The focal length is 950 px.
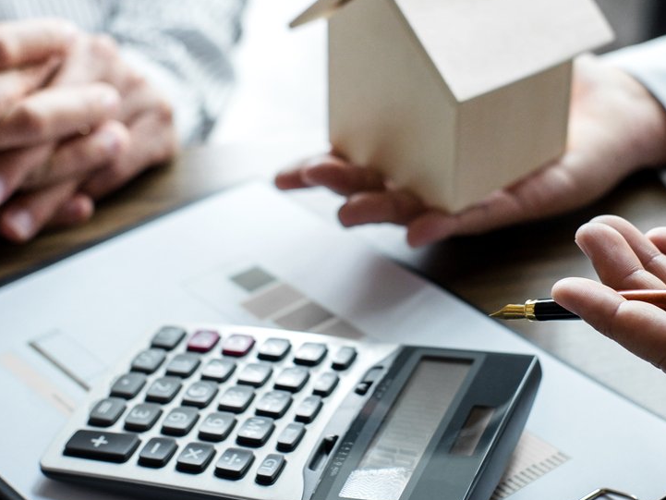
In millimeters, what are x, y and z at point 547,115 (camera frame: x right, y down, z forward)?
(144, -91, 629)

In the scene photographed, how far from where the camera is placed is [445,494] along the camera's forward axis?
1.37 ft

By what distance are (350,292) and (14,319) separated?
209 millimetres

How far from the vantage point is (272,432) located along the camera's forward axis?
475 mm

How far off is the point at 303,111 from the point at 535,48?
62.8 inches

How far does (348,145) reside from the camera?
0.67 meters

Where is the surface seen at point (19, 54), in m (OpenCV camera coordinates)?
(-0.23, -0.14, 0.70)

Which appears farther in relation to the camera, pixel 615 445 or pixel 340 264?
pixel 340 264

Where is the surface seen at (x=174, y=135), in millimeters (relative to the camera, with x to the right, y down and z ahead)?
(-129, -94, 783)

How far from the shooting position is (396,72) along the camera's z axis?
0.60 m

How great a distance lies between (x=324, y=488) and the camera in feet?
1.42

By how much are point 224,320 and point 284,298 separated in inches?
1.7

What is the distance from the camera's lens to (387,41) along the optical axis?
59 cm

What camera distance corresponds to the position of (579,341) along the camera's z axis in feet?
1.85

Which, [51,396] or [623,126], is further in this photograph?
[623,126]

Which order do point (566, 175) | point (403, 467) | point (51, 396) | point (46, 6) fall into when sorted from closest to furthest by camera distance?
point (403, 467) → point (51, 396) → point (566, 175) → point (46, 6)

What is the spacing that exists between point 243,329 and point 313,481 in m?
0.13

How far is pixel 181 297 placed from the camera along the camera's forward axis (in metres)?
0.61

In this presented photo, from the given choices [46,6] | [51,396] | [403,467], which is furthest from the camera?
[46,6]

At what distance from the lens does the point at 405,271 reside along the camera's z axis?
24.9 inches

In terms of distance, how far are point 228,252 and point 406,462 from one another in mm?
255

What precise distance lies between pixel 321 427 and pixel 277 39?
6.68 ft

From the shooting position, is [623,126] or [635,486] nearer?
[635,486]
